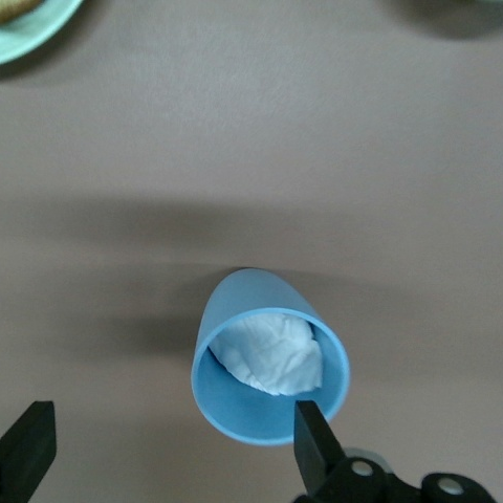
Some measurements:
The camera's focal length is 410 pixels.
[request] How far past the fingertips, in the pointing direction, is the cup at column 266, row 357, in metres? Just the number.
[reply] 0.081
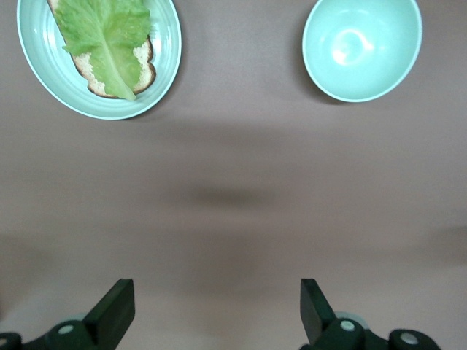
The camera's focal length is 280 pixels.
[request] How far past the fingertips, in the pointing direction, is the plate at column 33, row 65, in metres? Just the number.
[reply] 0.204
